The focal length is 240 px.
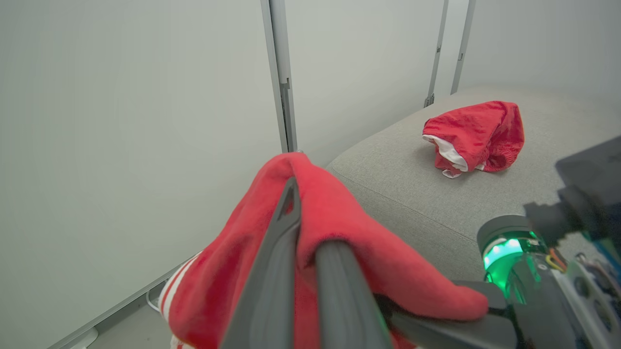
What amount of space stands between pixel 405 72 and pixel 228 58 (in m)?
0.923

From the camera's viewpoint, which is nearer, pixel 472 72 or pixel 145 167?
pixel 145 167

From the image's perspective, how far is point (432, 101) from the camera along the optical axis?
4.948 ft

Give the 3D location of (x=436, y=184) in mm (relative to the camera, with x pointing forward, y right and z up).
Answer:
(447, 239, -33)

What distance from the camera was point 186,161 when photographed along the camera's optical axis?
0.597 m

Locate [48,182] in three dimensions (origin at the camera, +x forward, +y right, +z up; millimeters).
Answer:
(420, -494, -30)

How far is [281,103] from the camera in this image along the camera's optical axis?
0.753 metres

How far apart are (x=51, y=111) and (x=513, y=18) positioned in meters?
1.614

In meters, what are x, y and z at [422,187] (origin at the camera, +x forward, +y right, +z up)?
(0.449, 0.213, -0.039)

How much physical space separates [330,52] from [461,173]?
1.893ft

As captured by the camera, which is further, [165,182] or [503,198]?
[165,182]

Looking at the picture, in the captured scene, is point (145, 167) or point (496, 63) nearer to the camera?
point (145, 167)

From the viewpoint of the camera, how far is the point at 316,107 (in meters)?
0.856

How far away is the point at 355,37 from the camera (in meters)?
0.854

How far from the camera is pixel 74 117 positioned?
1.377 ft

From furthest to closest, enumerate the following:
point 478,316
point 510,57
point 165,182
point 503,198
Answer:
point 510,57, point 165,182, point 503,198, point 478,316

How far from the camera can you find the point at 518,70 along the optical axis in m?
1.077

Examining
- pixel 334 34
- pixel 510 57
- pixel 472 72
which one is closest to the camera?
pixel 334 34

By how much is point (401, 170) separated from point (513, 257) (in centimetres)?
38.0

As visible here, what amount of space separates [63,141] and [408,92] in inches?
53.30

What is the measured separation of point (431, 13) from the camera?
1.140 m

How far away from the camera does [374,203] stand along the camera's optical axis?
0.477 metres
